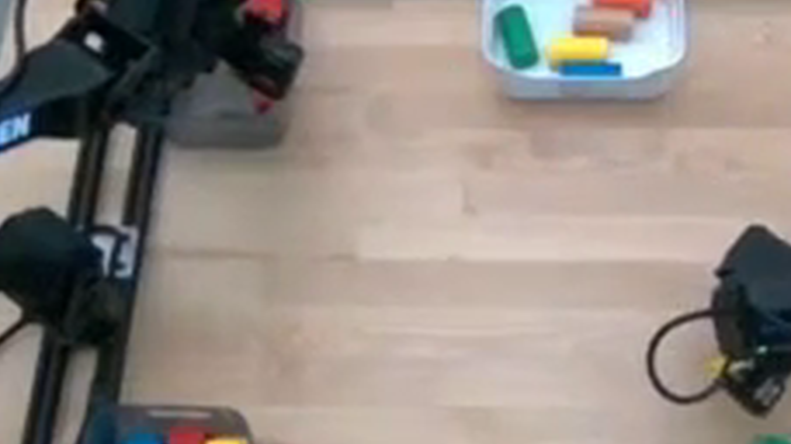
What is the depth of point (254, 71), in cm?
99.5
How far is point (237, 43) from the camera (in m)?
1.00
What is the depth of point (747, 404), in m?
0.89
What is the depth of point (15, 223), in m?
0.91
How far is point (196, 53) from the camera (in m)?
0.94
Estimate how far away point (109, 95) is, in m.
0.84
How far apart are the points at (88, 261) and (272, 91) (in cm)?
21.2
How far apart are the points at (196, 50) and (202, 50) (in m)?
0.01
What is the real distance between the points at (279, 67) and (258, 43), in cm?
2.8
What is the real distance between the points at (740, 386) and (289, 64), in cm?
47.8
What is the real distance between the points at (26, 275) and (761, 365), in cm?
59.7
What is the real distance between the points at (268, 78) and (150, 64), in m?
0.14
